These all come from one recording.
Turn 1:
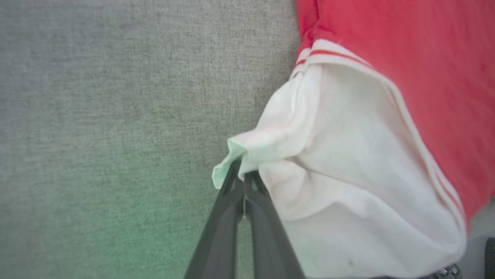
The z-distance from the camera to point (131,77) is 9 centimetres.
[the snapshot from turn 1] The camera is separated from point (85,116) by 9 centimetres.
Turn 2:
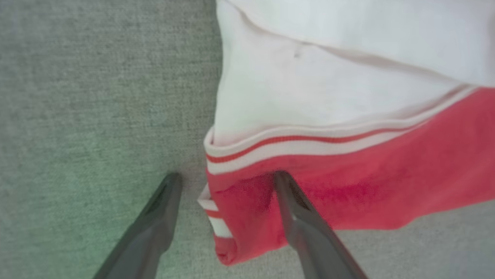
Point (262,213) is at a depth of 10 centimetres.
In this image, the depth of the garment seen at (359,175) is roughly 11 centimetres.
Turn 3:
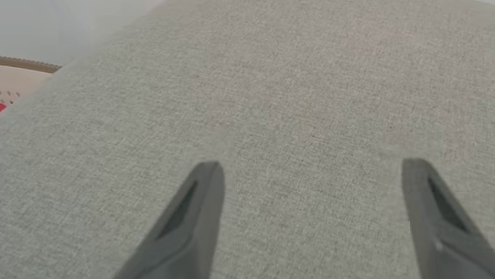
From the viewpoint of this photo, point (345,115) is 27 centimetres away.
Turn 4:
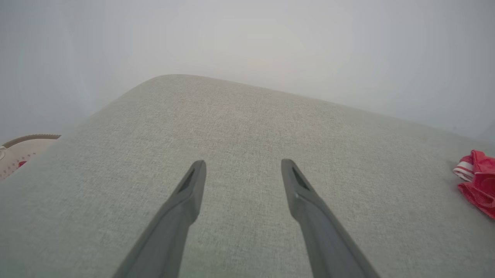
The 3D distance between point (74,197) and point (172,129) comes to 12 centimetres.
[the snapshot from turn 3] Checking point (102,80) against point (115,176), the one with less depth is point (115,176).
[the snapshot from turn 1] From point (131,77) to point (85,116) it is 3 centimetres.
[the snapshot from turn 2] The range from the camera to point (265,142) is 9 centimetres.
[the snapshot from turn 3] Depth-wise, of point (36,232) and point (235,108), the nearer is point (36,232).
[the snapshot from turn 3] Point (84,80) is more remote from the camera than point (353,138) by 6 centimetres.
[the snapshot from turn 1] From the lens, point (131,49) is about 9 centimetres away.
